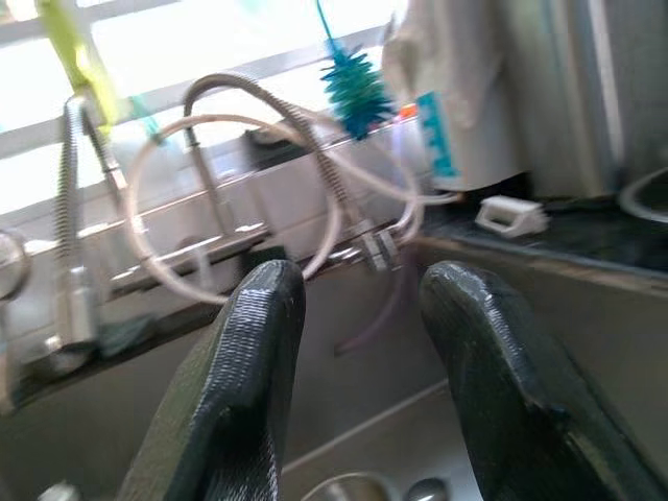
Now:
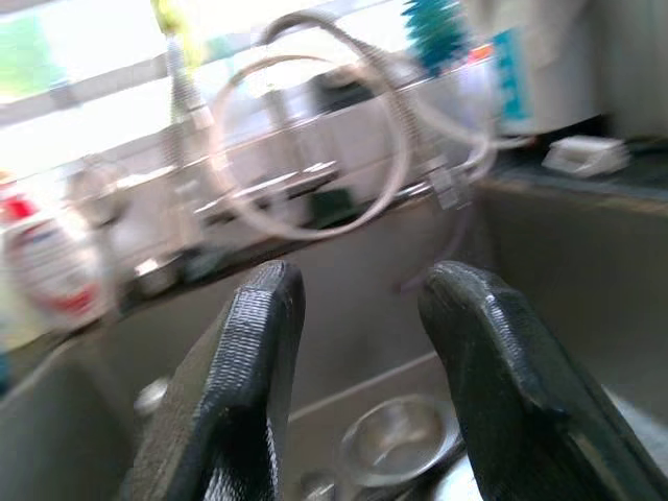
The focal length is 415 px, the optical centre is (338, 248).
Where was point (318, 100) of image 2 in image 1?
[247, 158]
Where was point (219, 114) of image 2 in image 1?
[136, 175]
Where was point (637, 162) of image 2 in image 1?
[557, 224]
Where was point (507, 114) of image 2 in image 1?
[435, 171]
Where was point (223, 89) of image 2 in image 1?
[143, 148]
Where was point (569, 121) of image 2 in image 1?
[495, 178]
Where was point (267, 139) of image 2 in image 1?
[189, 201]
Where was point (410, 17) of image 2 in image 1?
[330, 82]
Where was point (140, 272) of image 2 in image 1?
[42, 353]
